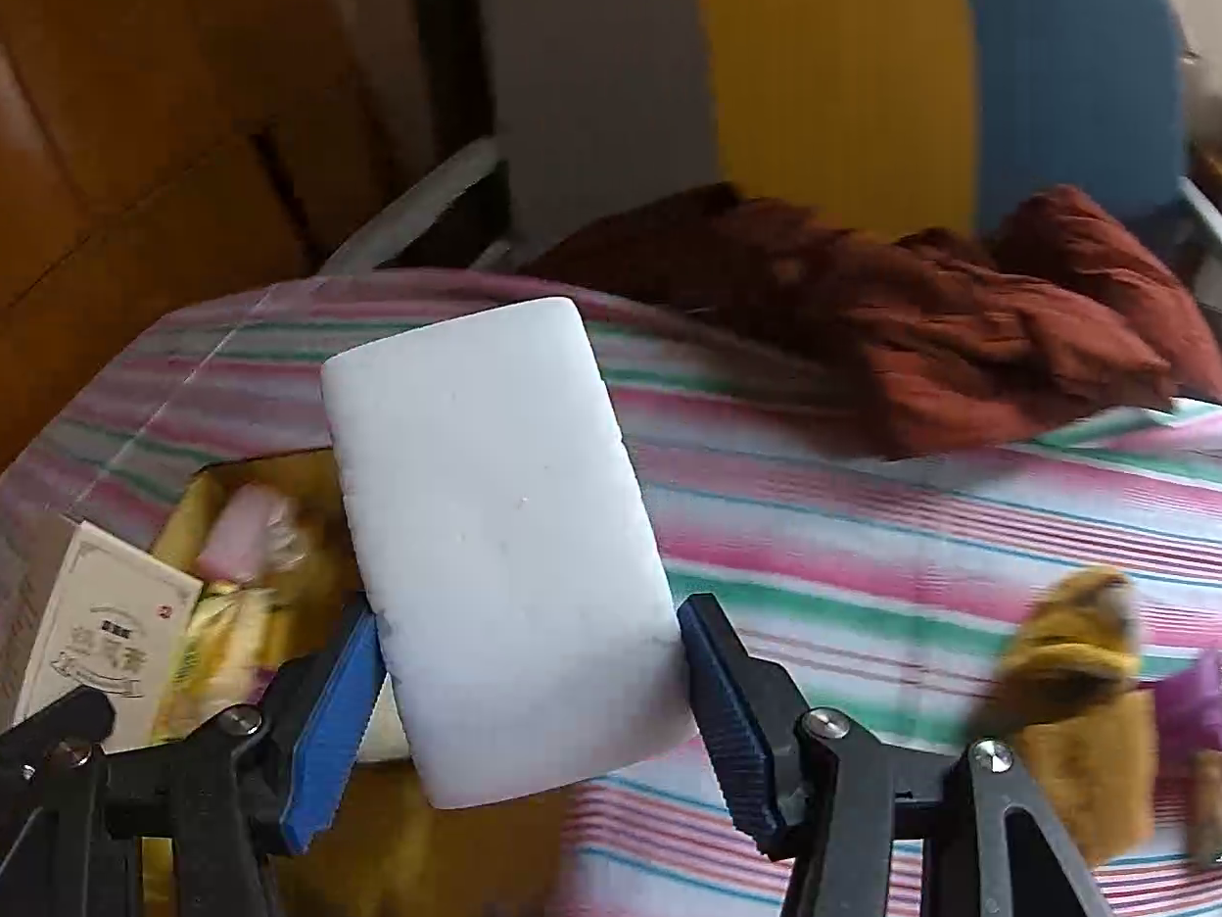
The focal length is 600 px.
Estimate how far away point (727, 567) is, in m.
0.266
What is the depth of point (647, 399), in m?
0.359
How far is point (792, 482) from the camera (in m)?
0.289
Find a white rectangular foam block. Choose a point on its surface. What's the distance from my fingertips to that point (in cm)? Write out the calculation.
Where the fingertips would meet: at (535, 608), depth: about 12.9 cm
White rectangular foam block: at (493, 499), depth: about 10.6 cm
Ahead = object depth - fingertip depth = 10.6 - 12.9 = -2.3 cm
Right of the fingertips: about -0.8 cm
Down from the fingertips: about -2.6 cm
Distance = sqrt(ahead^2 + right^2 + down^2) = sqrt((-2.3)^2 + (-0.8)^2 + (-2.6)^2) = 3.6 cm
